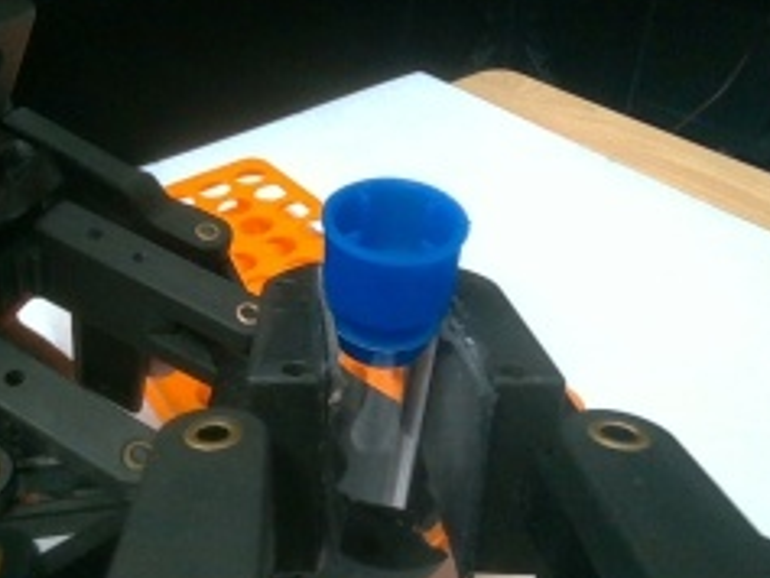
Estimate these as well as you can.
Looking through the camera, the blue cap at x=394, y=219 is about 8 cm away.
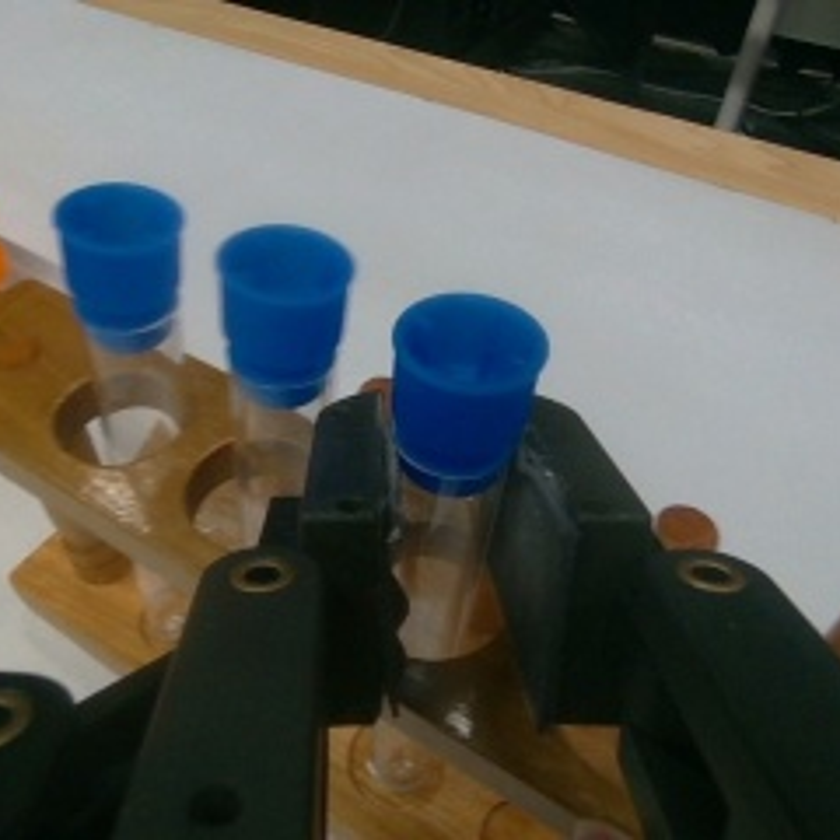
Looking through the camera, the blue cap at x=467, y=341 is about 7 cm away.
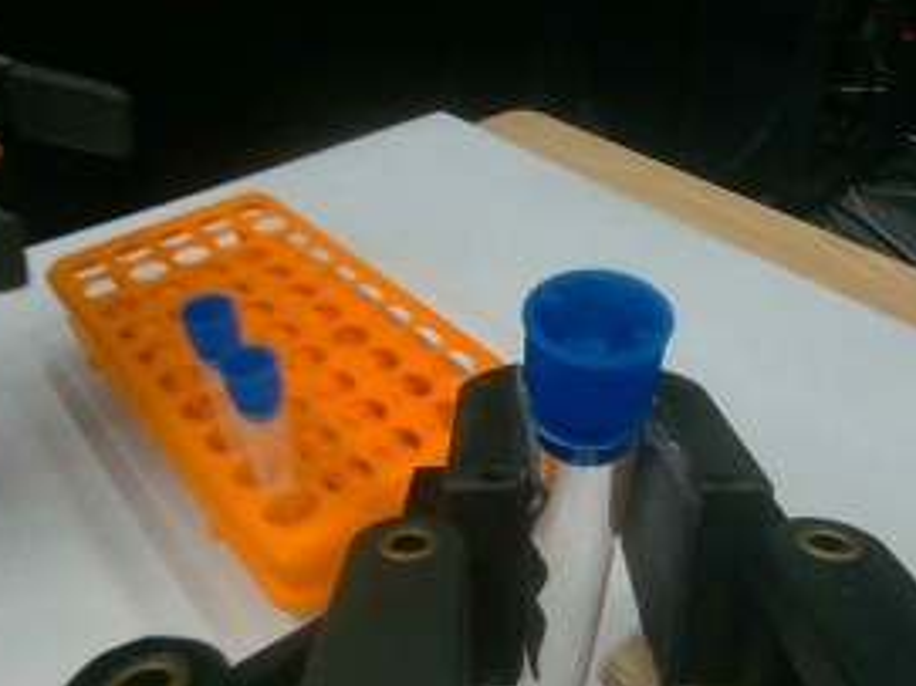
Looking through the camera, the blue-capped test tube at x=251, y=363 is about 20 cm away.
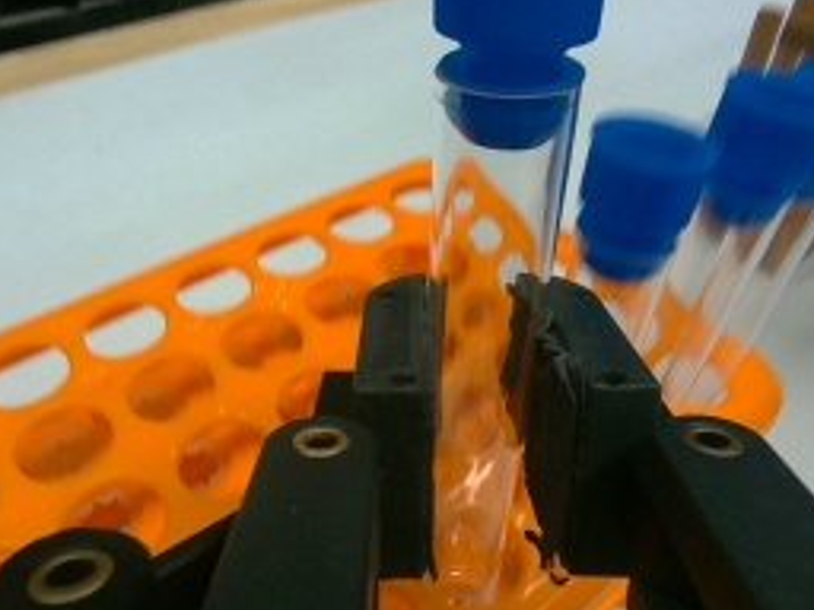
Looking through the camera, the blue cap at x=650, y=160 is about 9 cm away.
